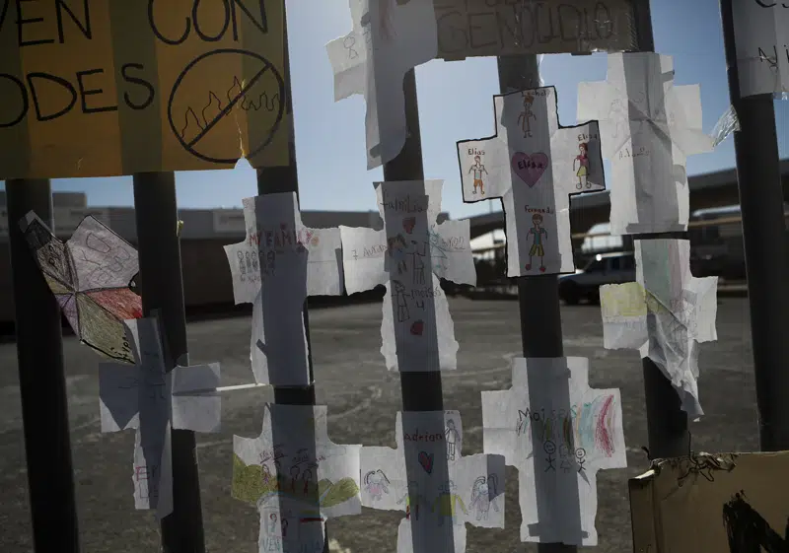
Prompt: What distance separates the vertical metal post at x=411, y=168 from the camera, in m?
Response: 1.382 m

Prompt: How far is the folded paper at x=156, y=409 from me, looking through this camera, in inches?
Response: 55.5 in

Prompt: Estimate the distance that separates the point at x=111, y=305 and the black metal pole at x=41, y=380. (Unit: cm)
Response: 14.6 cm

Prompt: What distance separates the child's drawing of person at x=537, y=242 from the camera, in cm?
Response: 140.3 cm

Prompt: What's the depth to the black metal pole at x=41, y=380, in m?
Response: 1.400 m

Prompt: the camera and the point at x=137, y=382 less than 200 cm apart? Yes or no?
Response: yes

